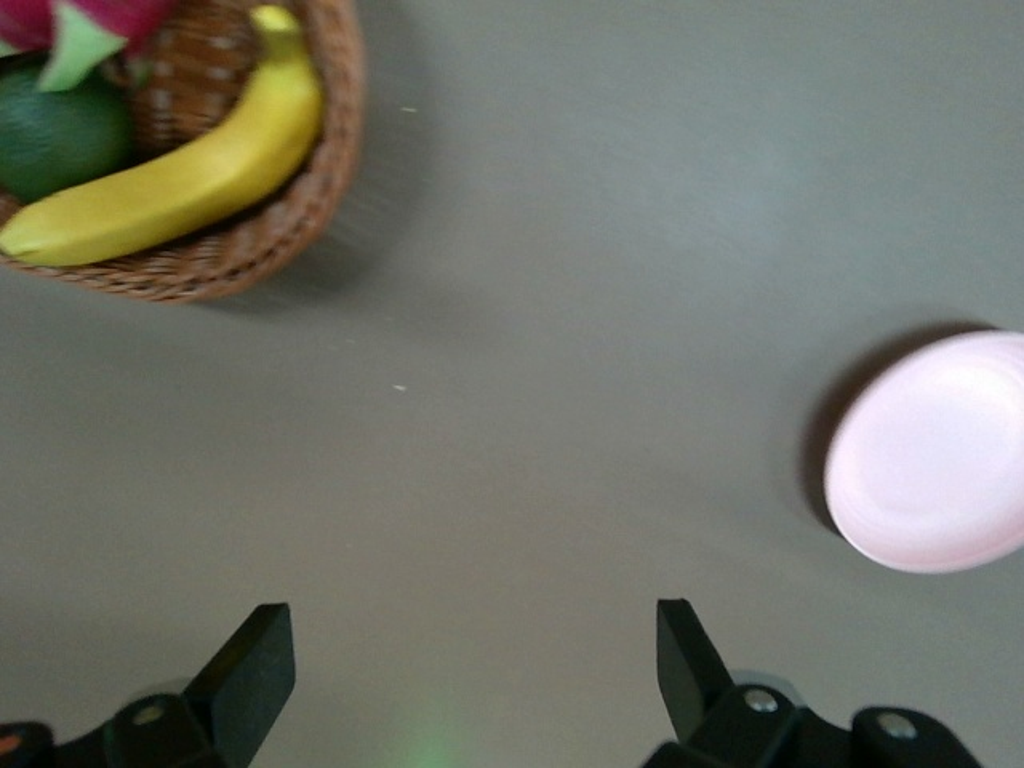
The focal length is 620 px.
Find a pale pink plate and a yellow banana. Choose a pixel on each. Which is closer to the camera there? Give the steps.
Pale pink plate: pixel (935, 458), depth ≈ 46.9 cm
Yellow banana: pixel (178, 178), depth ≈ 33.5 cm
Compare the depths: 33.5 < 46.9
Closer to the camera: yellow banana
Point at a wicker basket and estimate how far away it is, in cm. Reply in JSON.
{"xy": [328, 178], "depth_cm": 32.7}
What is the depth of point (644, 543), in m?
0.50
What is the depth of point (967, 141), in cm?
39.3
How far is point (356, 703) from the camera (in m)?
0.56
